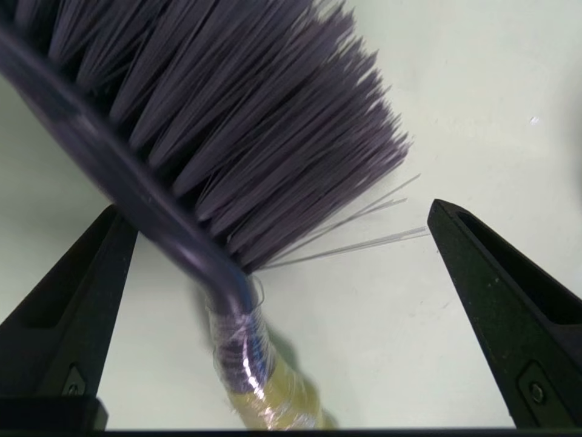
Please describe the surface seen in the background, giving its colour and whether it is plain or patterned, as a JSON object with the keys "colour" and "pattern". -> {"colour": "pale greenish white", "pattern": "plain"}
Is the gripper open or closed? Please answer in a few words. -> The gripper is open.
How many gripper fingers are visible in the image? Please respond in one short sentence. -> Two gripper fingers are visible.
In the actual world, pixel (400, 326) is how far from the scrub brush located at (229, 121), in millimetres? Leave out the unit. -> 123
